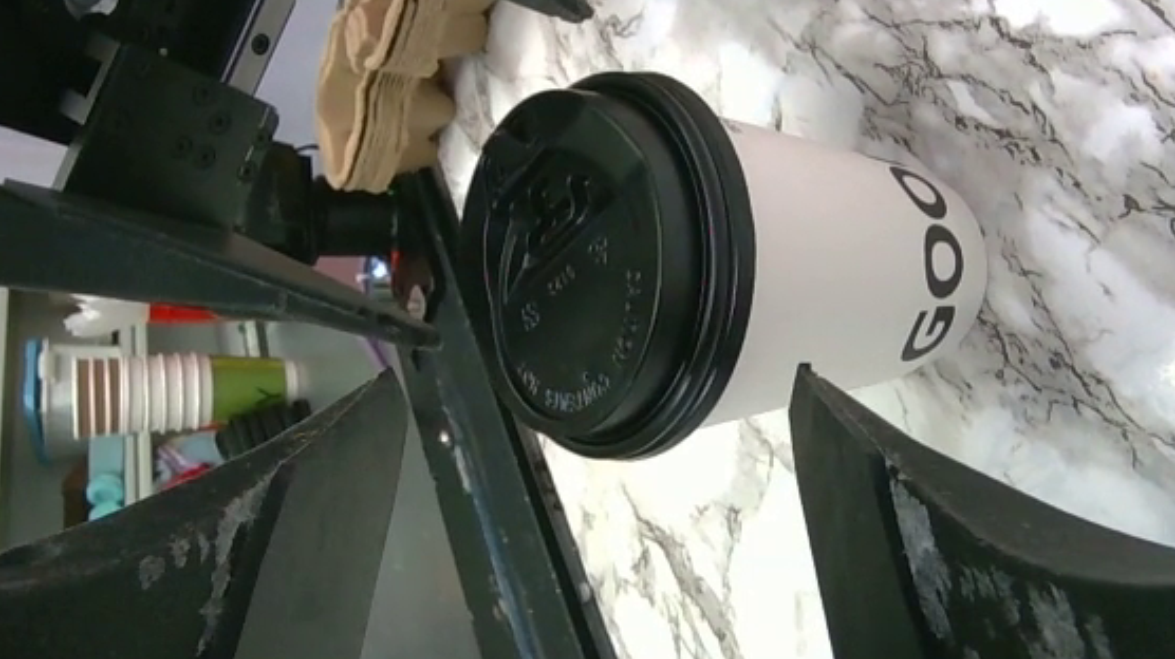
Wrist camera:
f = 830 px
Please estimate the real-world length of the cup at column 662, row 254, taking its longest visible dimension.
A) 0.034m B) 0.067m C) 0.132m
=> C) 0.132m
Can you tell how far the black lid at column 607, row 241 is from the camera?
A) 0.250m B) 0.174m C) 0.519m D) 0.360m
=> B) 0.174m
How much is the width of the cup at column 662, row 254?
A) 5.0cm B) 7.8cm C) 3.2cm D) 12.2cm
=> B) 7.8cm
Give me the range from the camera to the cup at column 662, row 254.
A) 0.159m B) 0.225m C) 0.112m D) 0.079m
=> A) 0.159m
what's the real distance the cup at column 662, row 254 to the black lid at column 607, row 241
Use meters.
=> 0.019m
